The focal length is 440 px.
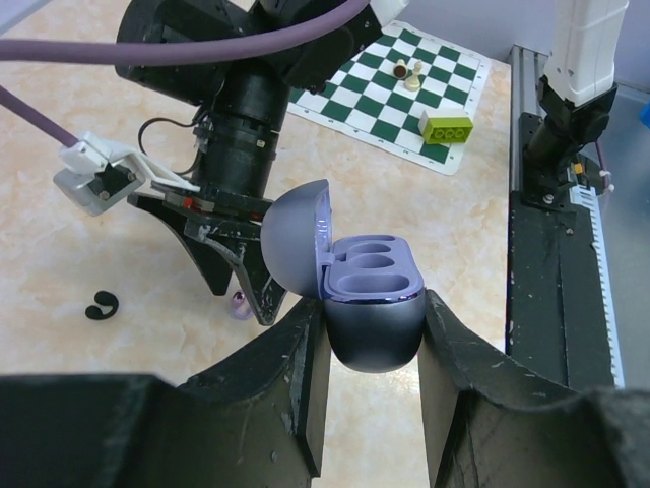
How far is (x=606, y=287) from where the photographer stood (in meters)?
0.498

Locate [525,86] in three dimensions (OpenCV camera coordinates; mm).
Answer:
(347, -273, 725)

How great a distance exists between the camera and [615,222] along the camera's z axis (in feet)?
1.848

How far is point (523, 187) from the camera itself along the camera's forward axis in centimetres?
57.2

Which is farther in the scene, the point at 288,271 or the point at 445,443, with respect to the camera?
the point at 288,271

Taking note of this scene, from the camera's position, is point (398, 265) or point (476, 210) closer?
point (398, 265)

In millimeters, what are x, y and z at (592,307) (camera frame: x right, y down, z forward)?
(311, 74, 478)

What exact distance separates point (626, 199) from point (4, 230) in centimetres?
76.1

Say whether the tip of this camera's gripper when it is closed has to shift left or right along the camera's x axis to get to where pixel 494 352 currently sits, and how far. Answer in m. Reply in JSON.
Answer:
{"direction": "right", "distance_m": 0.019}

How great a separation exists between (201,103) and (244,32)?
0.057m

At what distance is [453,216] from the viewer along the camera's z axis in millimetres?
539

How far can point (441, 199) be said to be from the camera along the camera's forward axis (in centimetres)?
55.1

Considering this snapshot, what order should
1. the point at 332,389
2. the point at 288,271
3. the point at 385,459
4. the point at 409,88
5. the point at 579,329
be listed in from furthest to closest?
the point at 409,88 > the point at 579,329 > the point at 332,389 > the point at 385,459 > the point at 288,271

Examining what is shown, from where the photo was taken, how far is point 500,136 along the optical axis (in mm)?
639

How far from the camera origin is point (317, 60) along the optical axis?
0.296 m

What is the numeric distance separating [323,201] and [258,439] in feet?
0.258

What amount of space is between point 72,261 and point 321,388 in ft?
1.304

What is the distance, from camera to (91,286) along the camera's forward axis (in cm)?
43.4

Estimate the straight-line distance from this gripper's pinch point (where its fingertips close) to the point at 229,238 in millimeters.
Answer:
184

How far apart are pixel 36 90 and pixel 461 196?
541 mm

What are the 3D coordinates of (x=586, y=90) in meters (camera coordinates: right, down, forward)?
(0.294, -0.173, 0.462)

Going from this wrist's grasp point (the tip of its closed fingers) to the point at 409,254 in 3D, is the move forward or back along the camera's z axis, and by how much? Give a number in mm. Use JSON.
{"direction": "back", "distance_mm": 19}

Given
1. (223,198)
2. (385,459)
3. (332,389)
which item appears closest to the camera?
(223,198)

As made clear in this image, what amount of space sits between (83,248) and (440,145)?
1.478 ft

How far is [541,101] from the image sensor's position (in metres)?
0.533

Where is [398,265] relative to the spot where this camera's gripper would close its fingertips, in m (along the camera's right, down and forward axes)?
(0.004, -0.013, -0.028)

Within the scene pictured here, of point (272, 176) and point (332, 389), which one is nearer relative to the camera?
point (332, 389)
